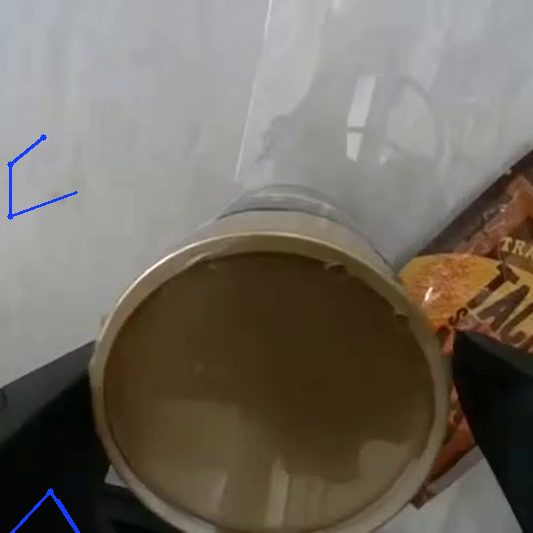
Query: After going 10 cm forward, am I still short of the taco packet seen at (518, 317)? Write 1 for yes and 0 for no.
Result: 0
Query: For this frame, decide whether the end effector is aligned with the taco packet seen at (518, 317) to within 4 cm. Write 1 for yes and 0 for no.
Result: 0
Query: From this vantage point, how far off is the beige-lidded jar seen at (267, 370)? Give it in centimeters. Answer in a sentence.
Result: The distance from the camera to the beige-lidded jar seen at (267, 370) is 8.1 cm.
